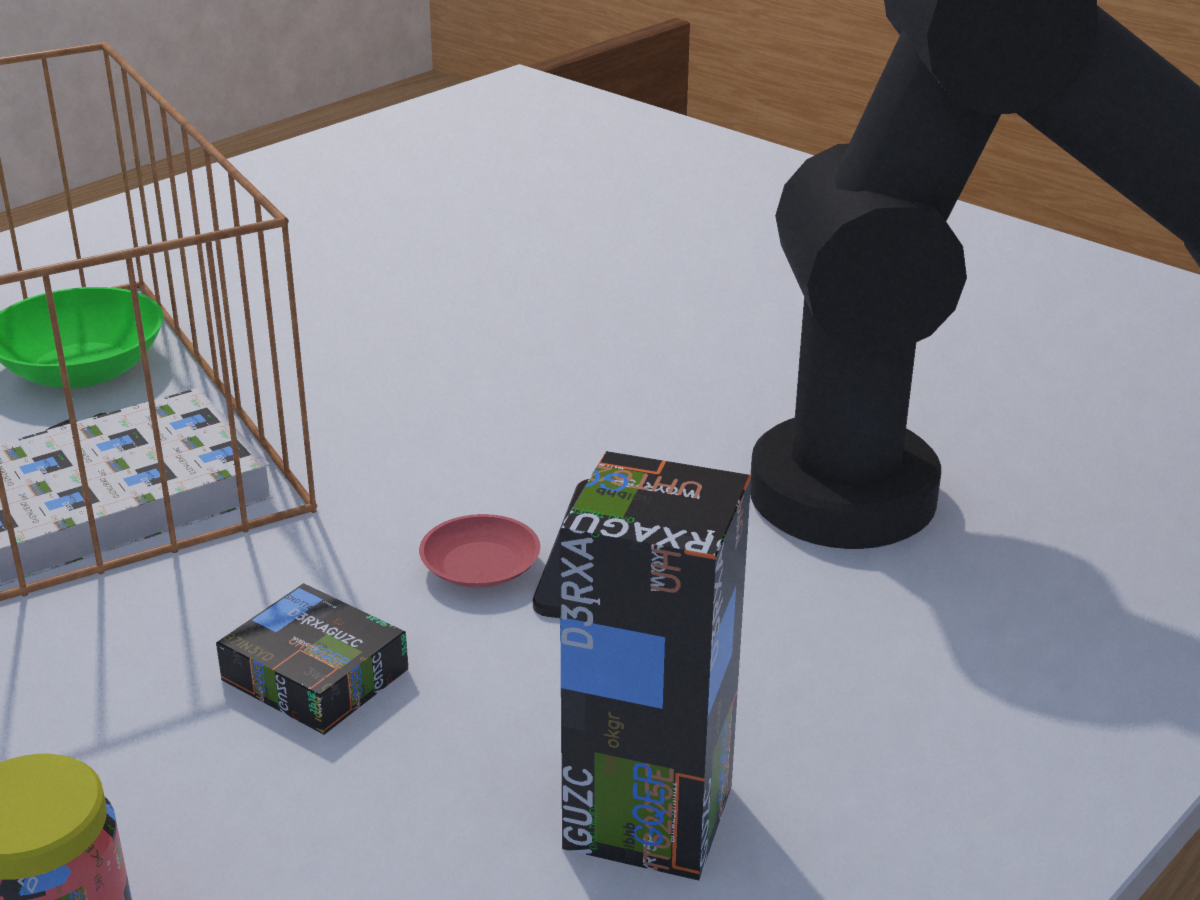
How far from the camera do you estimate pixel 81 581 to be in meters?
1.031

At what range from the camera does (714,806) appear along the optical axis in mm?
826

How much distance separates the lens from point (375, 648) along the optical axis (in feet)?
3.045

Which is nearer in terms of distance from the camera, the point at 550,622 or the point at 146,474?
the point at 550,622

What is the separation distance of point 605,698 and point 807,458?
1.142 ft

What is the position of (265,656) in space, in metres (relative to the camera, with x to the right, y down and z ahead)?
(-0.189, 0.117, 0.921)

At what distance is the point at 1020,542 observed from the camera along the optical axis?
107.4 cm

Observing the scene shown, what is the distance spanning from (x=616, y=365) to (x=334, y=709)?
1.502 feet

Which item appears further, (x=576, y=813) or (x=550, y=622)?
(x=550, y=622)

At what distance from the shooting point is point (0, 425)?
3.926ft

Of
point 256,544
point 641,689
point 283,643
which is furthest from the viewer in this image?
point 256,544

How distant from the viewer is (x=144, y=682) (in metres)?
0.947

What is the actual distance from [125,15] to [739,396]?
2477mm

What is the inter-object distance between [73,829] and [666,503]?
0.296 meters

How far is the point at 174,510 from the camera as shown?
3.532 ft

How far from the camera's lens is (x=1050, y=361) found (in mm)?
1291

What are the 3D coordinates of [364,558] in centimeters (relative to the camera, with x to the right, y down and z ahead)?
(-15.2, 7.0, 105.5)

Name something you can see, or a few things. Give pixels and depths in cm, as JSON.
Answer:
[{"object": "bowl", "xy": [82, 334], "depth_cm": 130.2}]
